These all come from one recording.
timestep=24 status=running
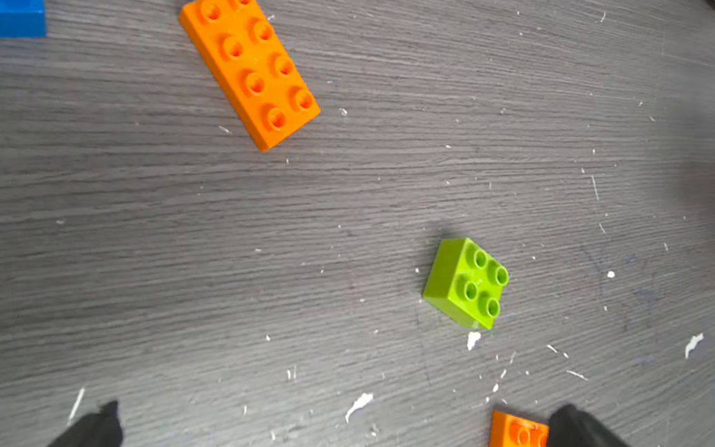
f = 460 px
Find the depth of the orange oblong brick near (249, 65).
roughly 0.188 meters
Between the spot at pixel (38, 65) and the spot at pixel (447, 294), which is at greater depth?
the spot at pixel (447, 294)
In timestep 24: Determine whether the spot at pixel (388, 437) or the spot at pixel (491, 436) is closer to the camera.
the spot at pixel (388, 437)
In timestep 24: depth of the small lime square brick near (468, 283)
roughly 0.226 meters
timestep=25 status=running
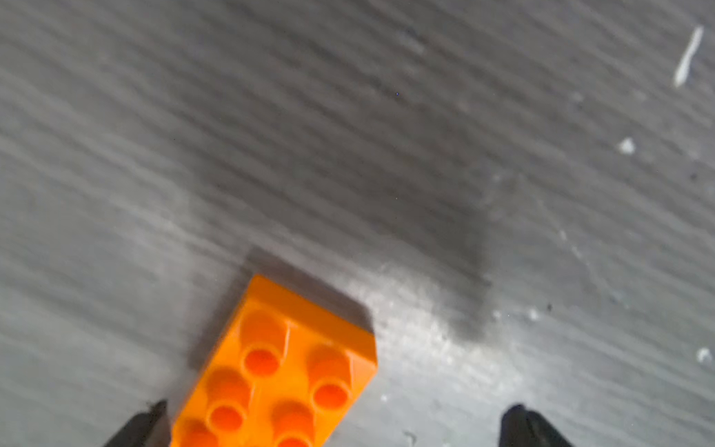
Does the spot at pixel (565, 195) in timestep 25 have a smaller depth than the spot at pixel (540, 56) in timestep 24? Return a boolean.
true
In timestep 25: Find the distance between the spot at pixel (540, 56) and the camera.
roughly 0.086 meters
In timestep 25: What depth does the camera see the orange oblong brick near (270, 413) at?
roughly 0.103 meters
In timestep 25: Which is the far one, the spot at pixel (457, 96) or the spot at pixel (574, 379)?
the spot at pixel (574, 379)
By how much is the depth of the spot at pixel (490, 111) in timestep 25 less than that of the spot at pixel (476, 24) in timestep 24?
0.198 meters
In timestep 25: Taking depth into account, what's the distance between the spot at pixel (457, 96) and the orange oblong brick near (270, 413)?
roughly 0.073 meters
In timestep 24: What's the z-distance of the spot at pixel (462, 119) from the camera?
roughly 0.270 meters
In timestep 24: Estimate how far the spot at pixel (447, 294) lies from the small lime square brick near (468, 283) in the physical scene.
roughly 0.011 meters
